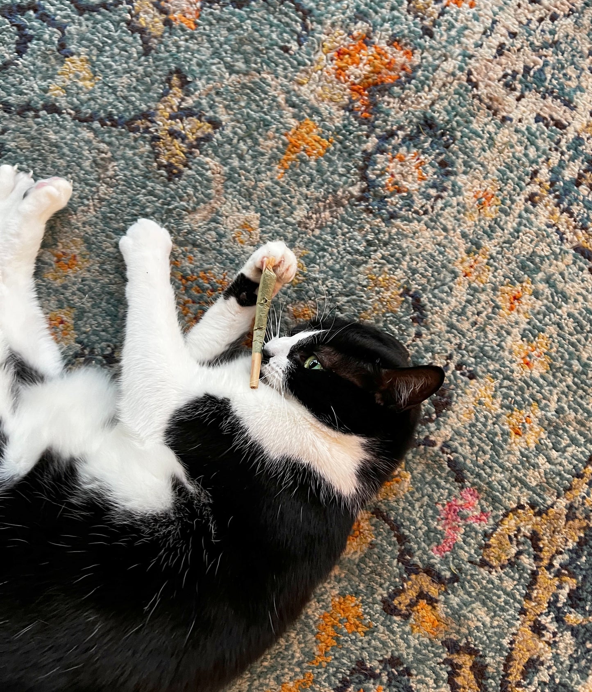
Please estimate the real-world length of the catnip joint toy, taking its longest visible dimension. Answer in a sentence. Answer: The actual length of the catnip joint toy is close to 84 millimeters.
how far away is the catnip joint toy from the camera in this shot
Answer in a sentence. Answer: The image puts the catnip joint toy at a depth of 433 millimeters.
